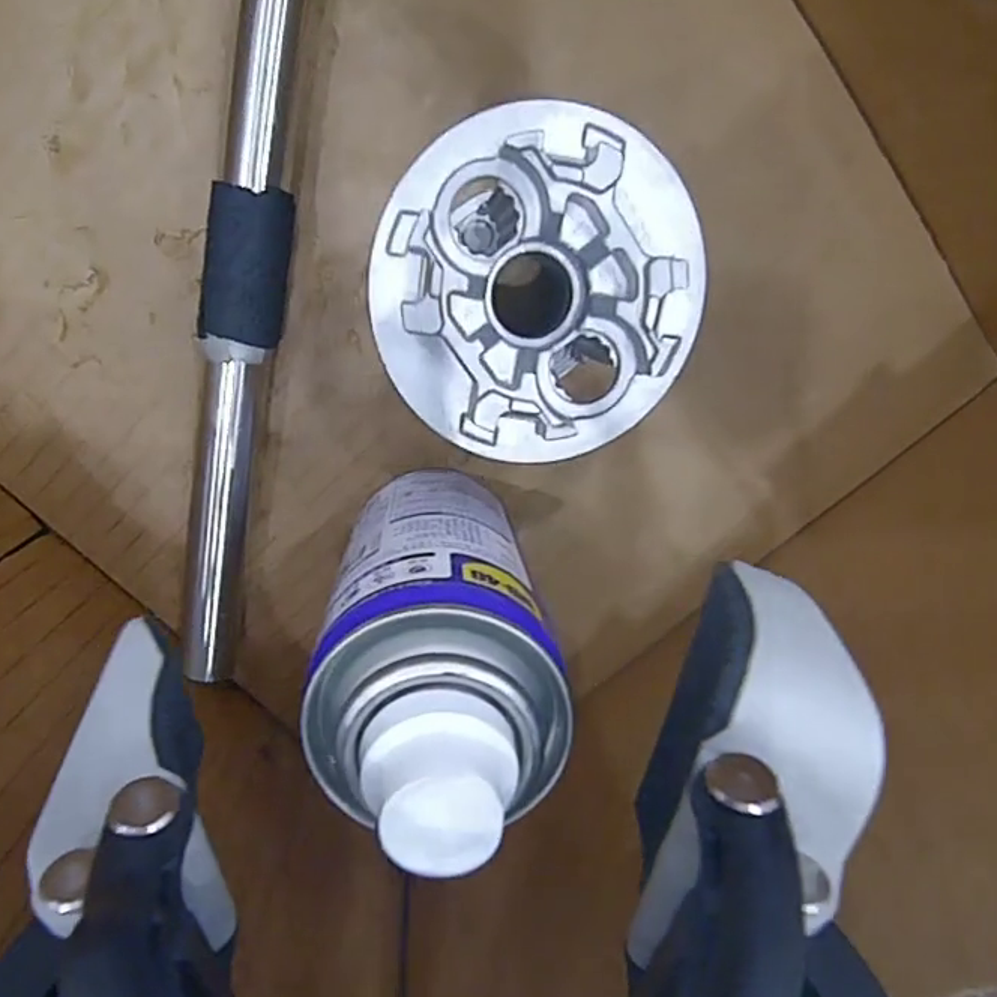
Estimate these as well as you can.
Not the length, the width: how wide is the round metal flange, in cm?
Around 9.2 centimeters.

